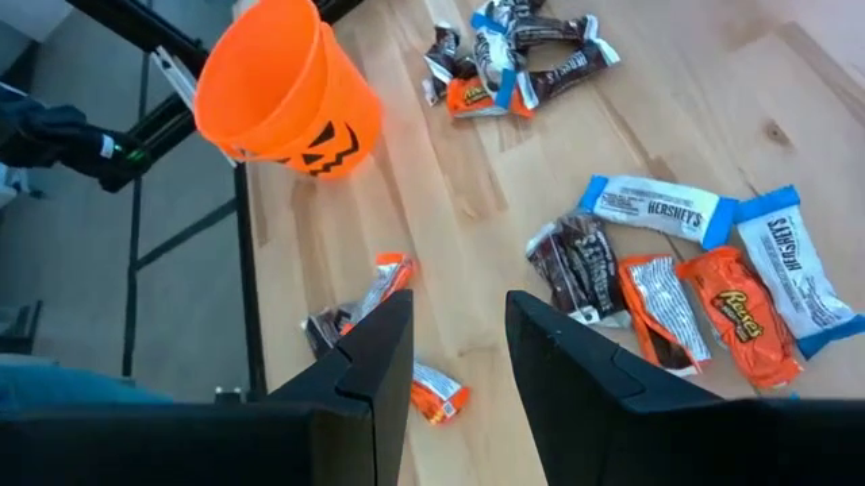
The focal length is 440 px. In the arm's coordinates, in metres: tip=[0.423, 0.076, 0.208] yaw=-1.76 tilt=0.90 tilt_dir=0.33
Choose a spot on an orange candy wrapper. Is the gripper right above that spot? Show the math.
Orange candy wrapper: at (749, 324)
Spot straight below the gripper: (624, 378)
Gap right in the picture ≈ 0.071 m
Gap up in the picture ≈ 0.024 m
Picture right, in the arm's axes = (cos(yaw), sin(yaw)) = (cos(-1.76), sin(-1.76)) = (-0.188, -0.982)
Picture up, in the arm's axes = (-sin(yaw), cos(yaw)) = (0.982, -0.188)
Move = gap right * picture right + gap up * picture up = 0.071 * (-0.188, -0.982) + 0.024 * (0.982, -0.188) = (0.010, -0.074) m
Target = tip + move = (0.423, 0.076) + (0.010, -0.074) = (0.433, 0.002) m
Length of the move = sqrt(0.010^2 + (-0.074)^2) = 0.075 m
Lined up (within 0.02 m)? 0.075 >= 0.02, so no
